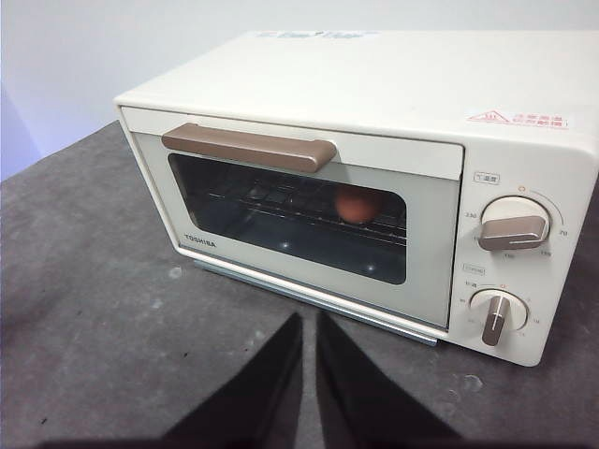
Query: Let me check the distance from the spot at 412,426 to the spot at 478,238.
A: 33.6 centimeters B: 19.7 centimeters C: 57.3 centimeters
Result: B
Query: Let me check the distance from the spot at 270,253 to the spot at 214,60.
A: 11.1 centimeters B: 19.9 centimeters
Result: B
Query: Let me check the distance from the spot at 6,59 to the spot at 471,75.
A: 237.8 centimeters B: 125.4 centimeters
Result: B
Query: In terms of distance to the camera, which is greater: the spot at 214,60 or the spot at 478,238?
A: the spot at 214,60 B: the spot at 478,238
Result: A
